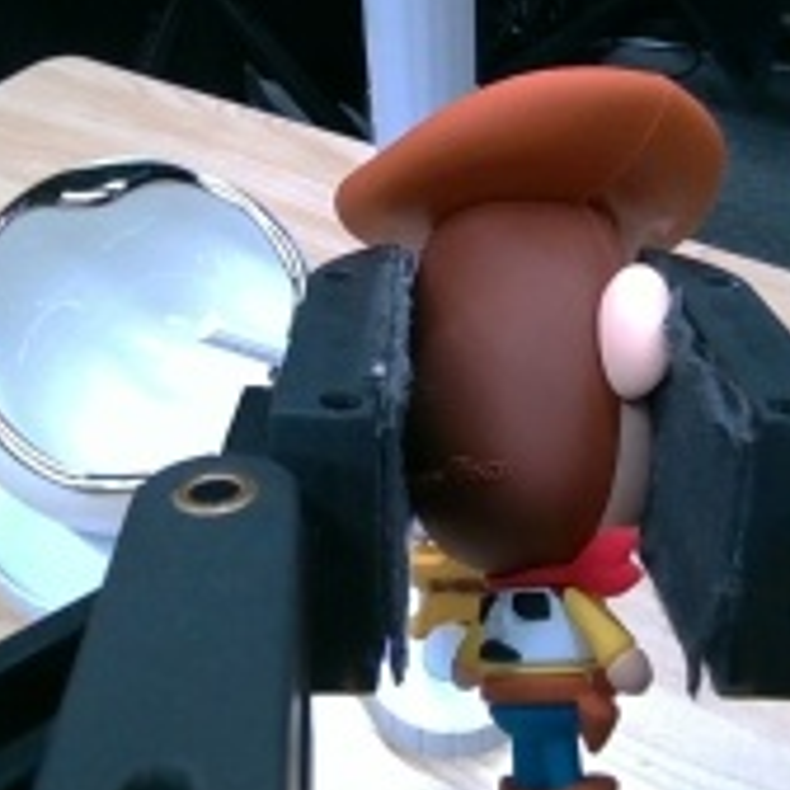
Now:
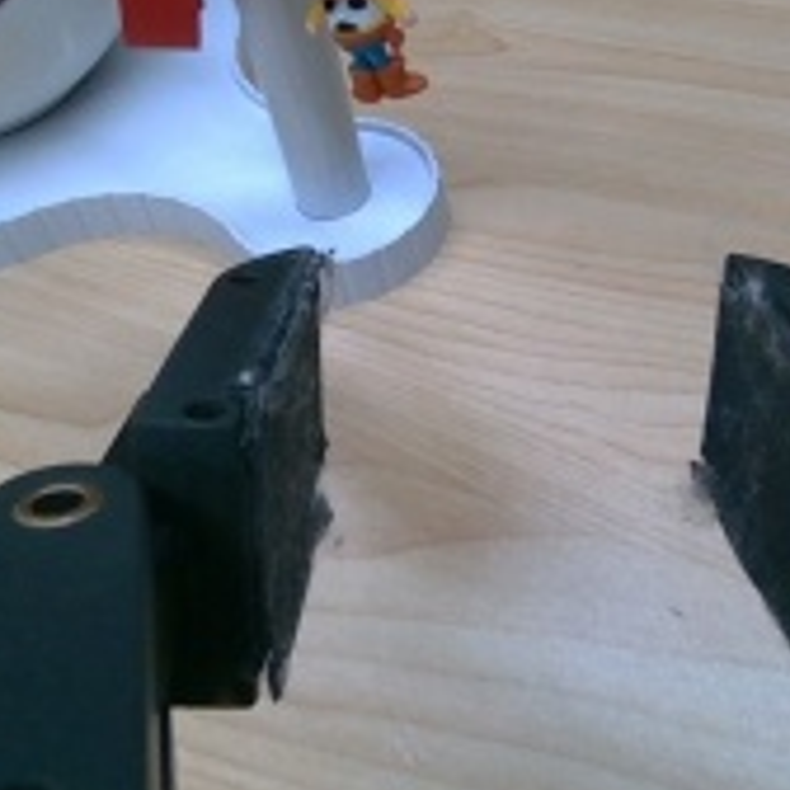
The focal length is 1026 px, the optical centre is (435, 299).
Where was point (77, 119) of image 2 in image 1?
hidden
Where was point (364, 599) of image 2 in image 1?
out of view
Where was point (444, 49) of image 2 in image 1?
hidden
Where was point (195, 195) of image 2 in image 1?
hidden
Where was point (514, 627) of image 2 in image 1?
out of view
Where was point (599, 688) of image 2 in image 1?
out of view
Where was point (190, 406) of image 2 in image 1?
on the gripper
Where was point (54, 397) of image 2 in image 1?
out of view
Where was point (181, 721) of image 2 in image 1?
out of view
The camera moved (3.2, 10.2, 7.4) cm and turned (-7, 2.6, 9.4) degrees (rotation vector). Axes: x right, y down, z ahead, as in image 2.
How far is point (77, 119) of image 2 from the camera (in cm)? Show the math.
Same point in image 1: hidden, so can't triangulate
Depth ≈ 31.4 cm
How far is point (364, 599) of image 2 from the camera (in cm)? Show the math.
Same point in image 1: out of view, so can't triangulate
Depth ≈ 20.7 cm
